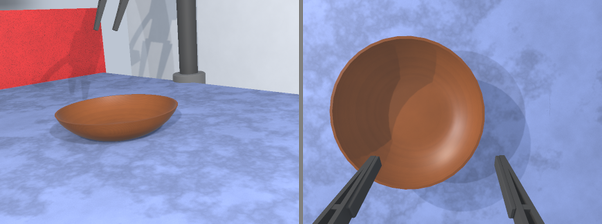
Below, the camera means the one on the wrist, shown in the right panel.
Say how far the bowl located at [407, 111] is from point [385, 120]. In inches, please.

approx. 1.3 in

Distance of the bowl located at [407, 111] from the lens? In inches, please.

approx. 9.2 in

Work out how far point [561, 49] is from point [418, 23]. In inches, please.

approx. 7.8 in

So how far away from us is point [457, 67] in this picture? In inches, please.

approx. 8.1 in

